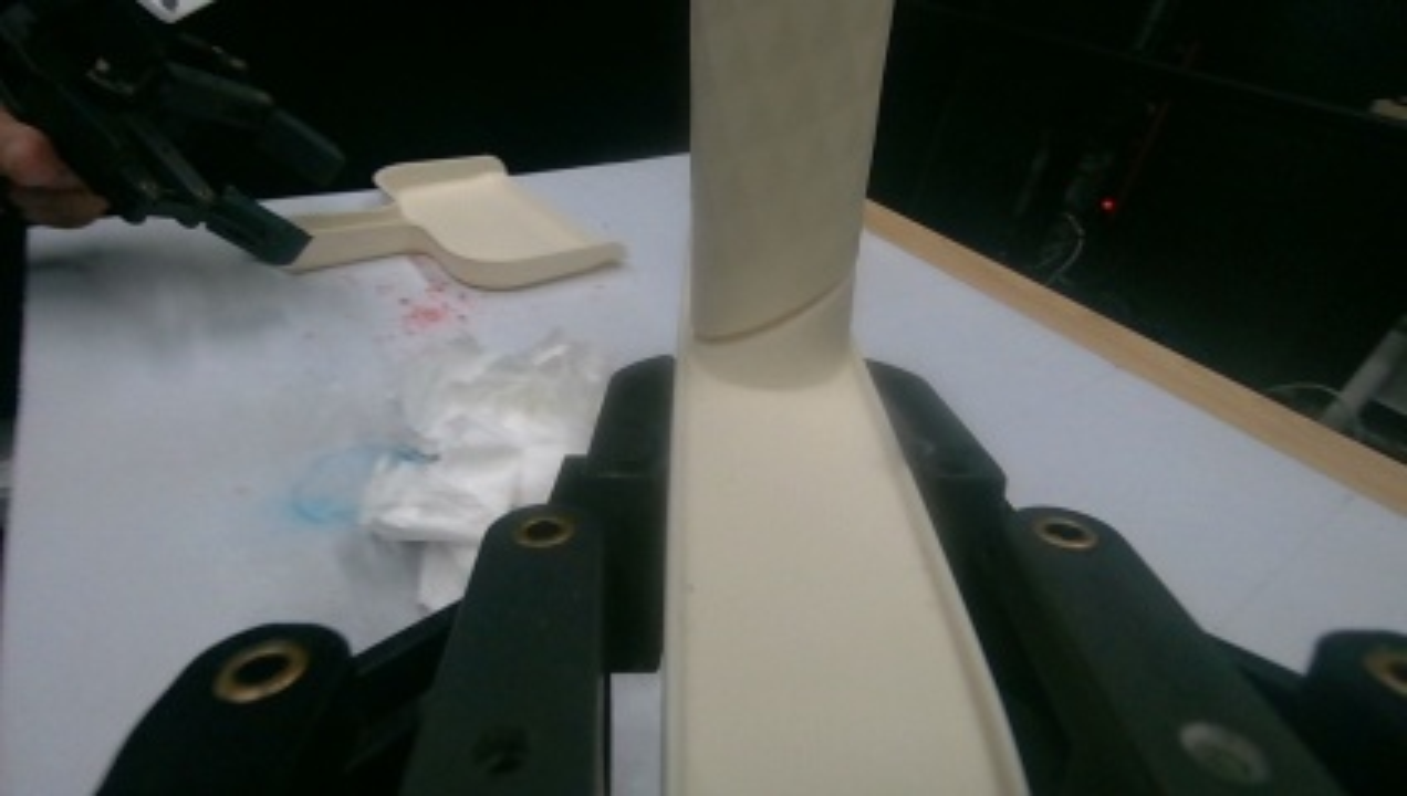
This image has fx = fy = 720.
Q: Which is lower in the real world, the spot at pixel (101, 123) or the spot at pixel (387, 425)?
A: spot at pixel (387, 425)
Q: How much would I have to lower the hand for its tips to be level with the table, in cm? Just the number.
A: 13
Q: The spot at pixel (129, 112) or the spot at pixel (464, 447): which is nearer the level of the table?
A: spot at pixel (464, 447)
